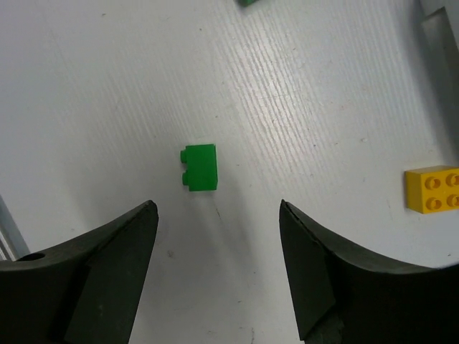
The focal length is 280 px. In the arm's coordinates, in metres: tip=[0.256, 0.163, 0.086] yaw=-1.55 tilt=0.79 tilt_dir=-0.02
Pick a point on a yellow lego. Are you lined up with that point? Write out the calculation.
Yellow lego: pixel (434, 190)
Spot straight below the gripper: (217, 187)
Error right in the image: about 0.162 m
Error up in the image: about 0.003 m
Image right, in the arm's axes = (cos(yaw), sin(yaw)) = (cos(-1.55), sin(-1.55)) = (0.021, -1.000)
Image up, in the arm's axes = (-sin(yaw), cos(yaw)) = (1.000, 0.021)
Move = error right * image right + error up * image up = 0.162 * (0.021, -1.000) + 0.003 * (1.000, 0.021) = (0.006, -0.162) m
Goal = tip + move = (0.256, 0.163) + (0.006, -0.162) = (0.262, 0.001) m
Distance to move = sqrt(0.006^2 + (-0.162)^2) = 0.162 m
Lined up (within 0.02 m)? 0.162 >= 0.02, so no
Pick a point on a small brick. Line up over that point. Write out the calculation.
Small brick: pixel (199, 168)
Spot straight below the gripper: (217, 187)
Error right in the image: about -0.013 m
Error up in the image: about 0.017 m
Image right, in the arm's axes = (cos(yaw), sin(yaw)) = (cos(-1.55), sin(-1.55)) = (0.021, -1.000)
Image up, in the arm's axes = (-sin(yaw), cos(yaw)) = (1.000, 0.021)
Move = error right * image right + error up * image up = -0.013 * (0.021, -1.000) + 0.017 * (1.000, 0.021) = (0.017, 0.013) m
Goal = tip + move = (0.256, 0.163) + (0.017, 0.013) = (0.273, 0.176) m
Distance to move = sqrt(0.017^2 + 0.013^2) = 0.021 m
Lined up to begin with (within 0.02 m)? 0.021 >= 0.02, so no
